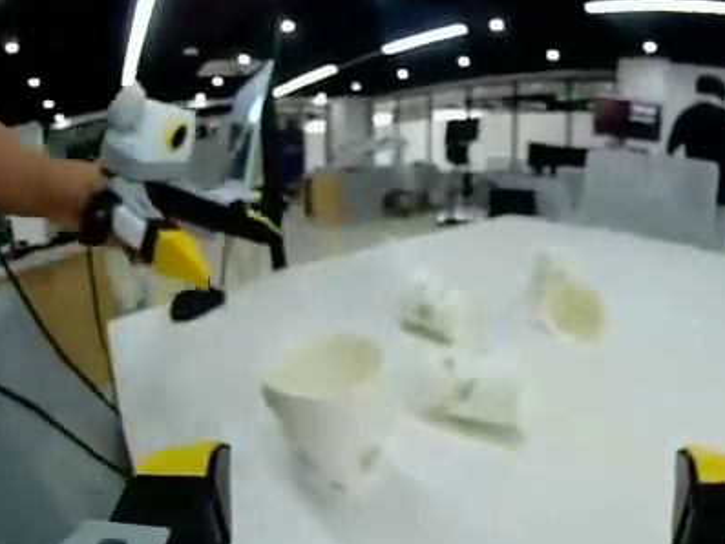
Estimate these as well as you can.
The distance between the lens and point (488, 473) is 23 cm.
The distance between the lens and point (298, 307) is 56 cm.
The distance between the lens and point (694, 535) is 5 cm.
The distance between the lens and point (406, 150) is 581 cm.
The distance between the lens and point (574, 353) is 36 cm.
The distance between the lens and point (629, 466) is 20 cm.
